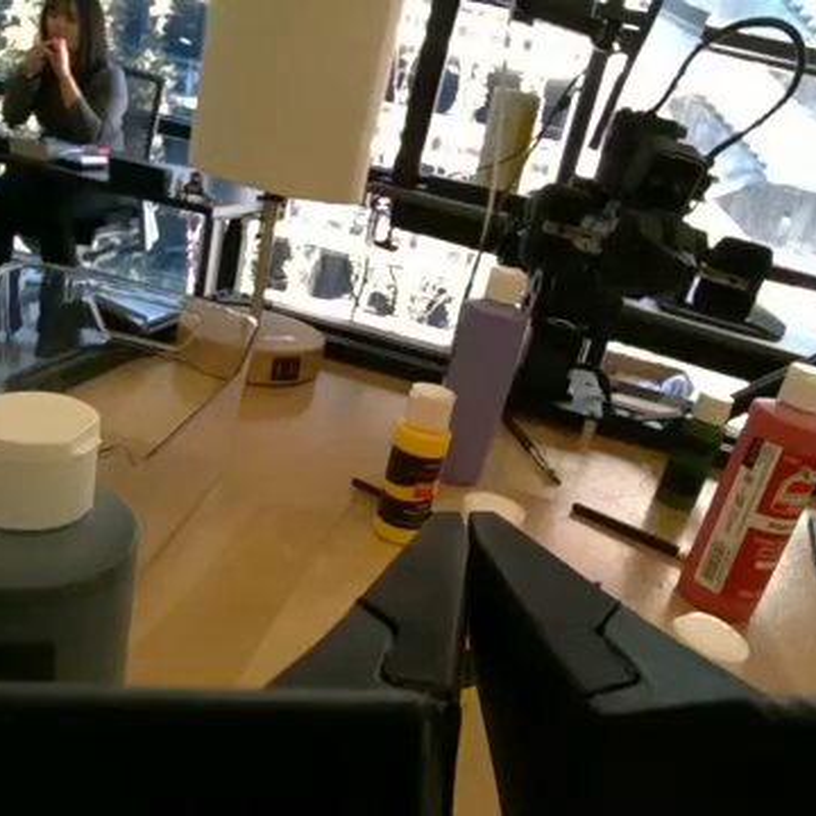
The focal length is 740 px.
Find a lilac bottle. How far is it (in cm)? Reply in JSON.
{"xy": [488, 343], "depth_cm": 52.5}
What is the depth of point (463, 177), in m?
1.267
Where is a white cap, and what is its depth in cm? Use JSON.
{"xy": [30, 438], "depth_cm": 17.1}
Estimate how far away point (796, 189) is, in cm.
308.0
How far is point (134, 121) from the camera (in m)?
3.225
